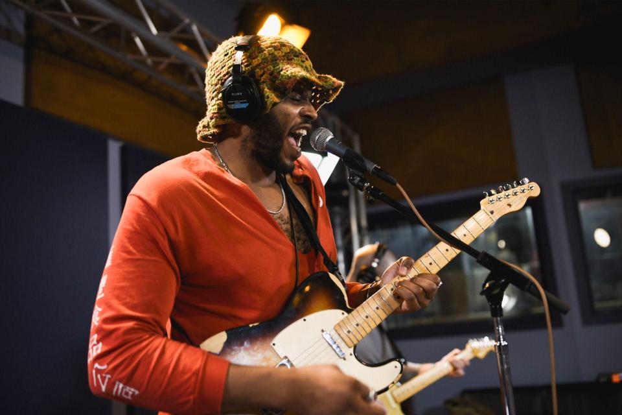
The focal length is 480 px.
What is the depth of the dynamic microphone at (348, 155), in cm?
158.6
